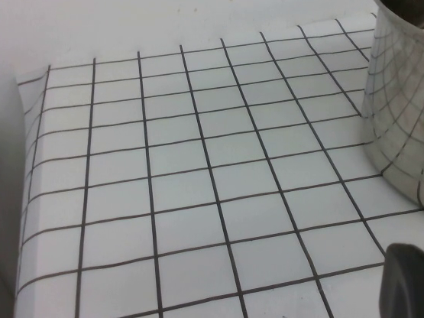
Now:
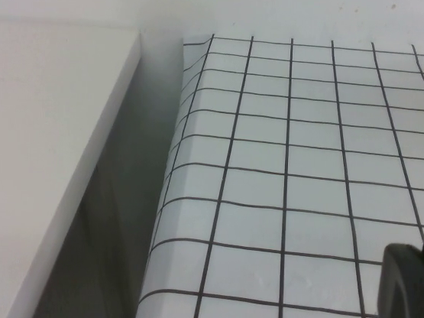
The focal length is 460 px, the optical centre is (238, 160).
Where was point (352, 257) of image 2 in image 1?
[235, 290]
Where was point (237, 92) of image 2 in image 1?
[86, 129]
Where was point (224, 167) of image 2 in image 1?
[80, 225]
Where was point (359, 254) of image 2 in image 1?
[241, 285]
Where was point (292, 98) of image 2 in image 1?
[147, 120]
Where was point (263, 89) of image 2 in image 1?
[114, 117]
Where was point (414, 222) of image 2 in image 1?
[290, 228]
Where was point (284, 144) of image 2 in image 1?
[146, 177]
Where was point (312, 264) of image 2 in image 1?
[194, 315]
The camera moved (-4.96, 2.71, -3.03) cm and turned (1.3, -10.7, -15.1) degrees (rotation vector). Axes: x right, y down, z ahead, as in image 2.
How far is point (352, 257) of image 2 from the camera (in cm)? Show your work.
Same point in image 1: (235, 290)
Lens distortion: small
Without the rotation = (235, 290) rotated by (-1.3, 10.7, 15.1) degrees = (285, 309)
Parallax in x = 285 - 352 = -67 px
Pixels from centre = 285 - 238 = 47 px
Depth = (focal length * move right - pixels from centre * move ahead) / parallax = (460 * (-4.96) - 47 * (-3.03)) / (-67) = (-2281.6 - (-142.41)) / (-67) = -2139.19 / (-67) = 31.9 cm
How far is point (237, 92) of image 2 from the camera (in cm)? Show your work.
Same point in image 1: (86, 129)
Lens distortion: small
Without the rotation = (86, 129) rotated by (-1.3, 10.7, 15.1) degrees = (187, 115)
Parallax in x = 187 - 237 = -50 px
Pixels from centre = 187 - 238 = -51 px
Depth = (focal length * move right - pixels from centre * move ahead) / parallax = (460 * (-4.96) - (-51) * (-3.03)) / (-50) = (-2281.6 - 154.53) / (-50) = -2436.13 / (-50) = 48.7 cm
